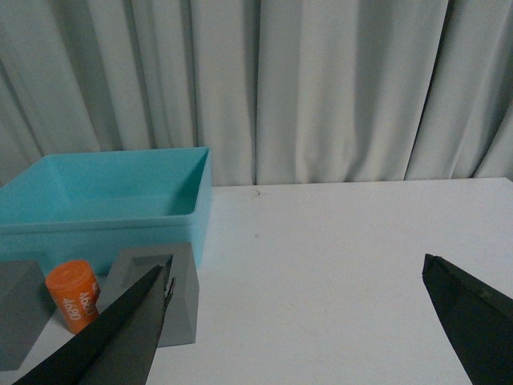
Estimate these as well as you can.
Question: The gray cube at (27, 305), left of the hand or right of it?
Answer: left

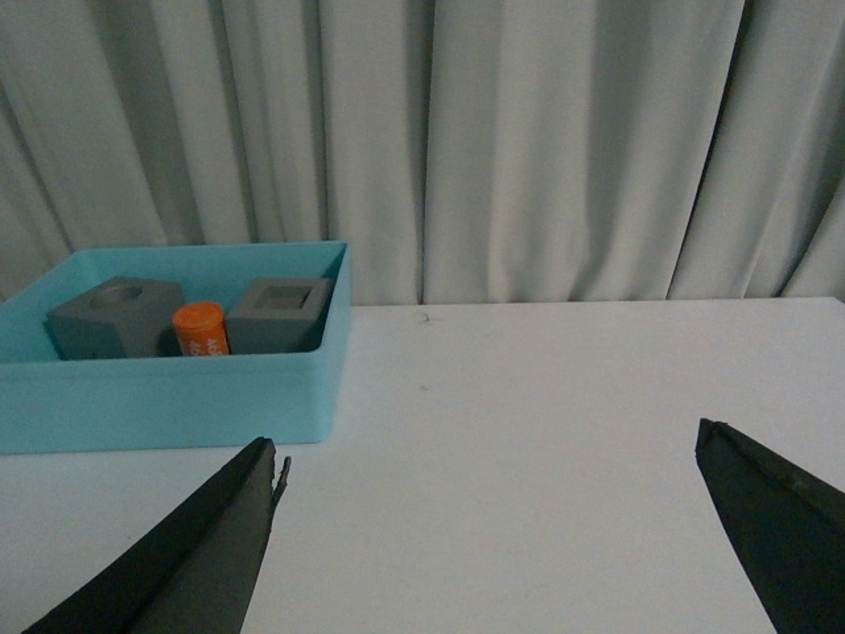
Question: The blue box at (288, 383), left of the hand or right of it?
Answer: left

